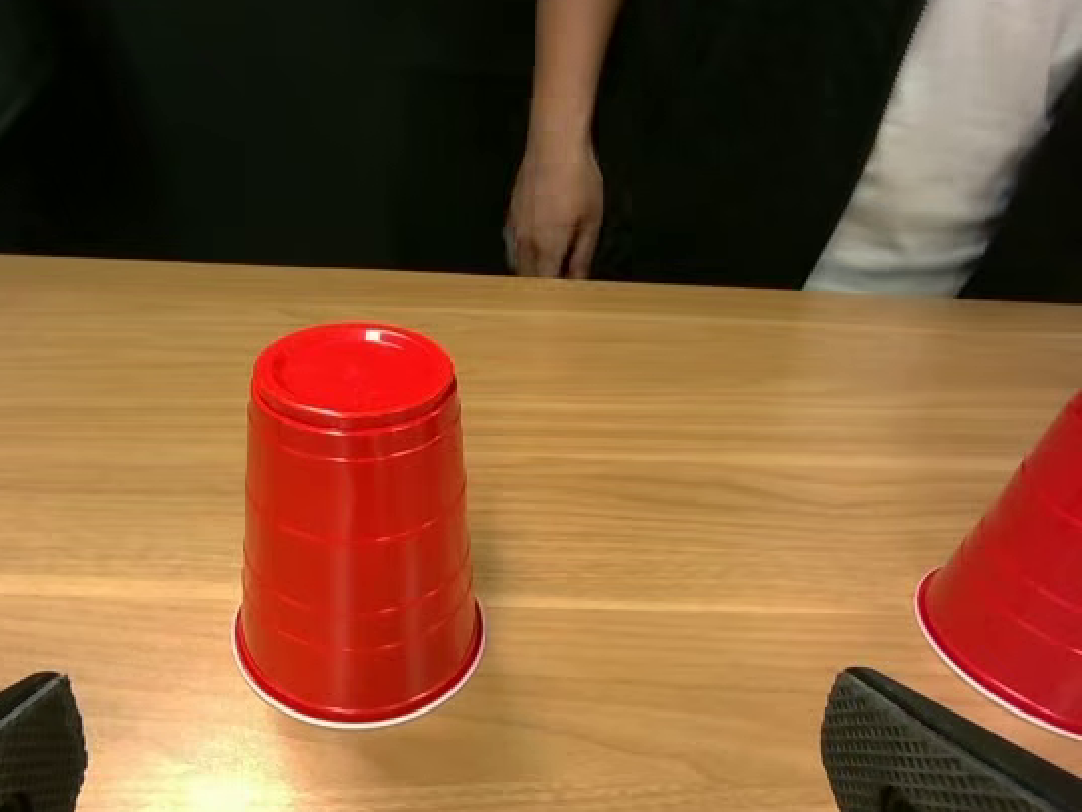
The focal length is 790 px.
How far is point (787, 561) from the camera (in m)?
0.347
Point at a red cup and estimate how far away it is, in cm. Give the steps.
Location: (361, 622)
Edges: (358, 324), (358, 726)
Size in the image = 726 - 324 = 402 px
Physical size: about 13.5 cm
Depth = focal length * physical size / size in the image = 790 * 13.5 / 402 = 26.5 cm
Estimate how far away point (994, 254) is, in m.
0.674
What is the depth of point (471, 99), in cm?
64.1
